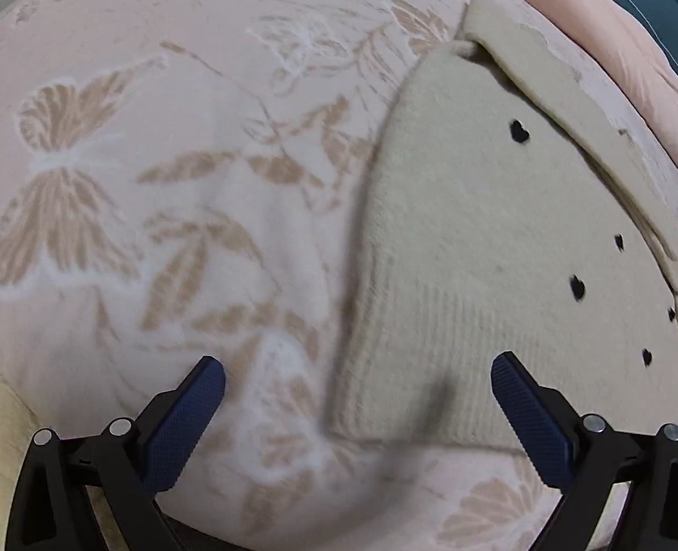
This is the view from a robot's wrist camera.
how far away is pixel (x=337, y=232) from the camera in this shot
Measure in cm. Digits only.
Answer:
14
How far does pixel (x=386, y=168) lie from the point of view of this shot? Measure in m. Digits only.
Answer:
0.15
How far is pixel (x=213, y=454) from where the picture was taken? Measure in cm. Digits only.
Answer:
10
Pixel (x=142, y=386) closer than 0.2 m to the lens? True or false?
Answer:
true
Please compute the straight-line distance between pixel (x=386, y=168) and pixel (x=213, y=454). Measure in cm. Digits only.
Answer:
15
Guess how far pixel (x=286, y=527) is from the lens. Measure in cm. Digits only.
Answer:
11
